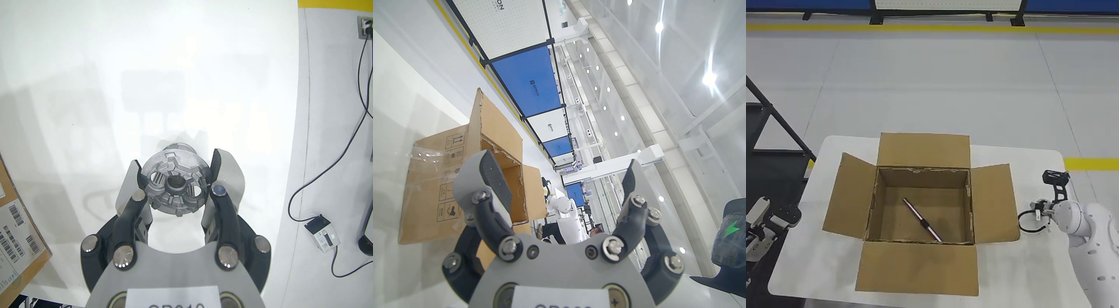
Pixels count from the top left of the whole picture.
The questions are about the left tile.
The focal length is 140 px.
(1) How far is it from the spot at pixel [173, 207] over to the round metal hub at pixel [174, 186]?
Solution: 1.5 centimetres.
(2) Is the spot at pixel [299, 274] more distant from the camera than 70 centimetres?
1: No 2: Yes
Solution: 2
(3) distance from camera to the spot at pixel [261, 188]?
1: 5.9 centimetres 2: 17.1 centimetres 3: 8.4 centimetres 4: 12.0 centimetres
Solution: 2
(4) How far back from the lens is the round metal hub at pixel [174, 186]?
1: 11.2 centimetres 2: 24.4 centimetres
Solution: 1
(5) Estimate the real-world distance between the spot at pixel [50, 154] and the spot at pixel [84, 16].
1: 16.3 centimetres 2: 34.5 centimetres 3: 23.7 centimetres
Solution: 1
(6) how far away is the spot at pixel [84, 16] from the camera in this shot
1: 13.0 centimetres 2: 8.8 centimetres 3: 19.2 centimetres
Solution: 1
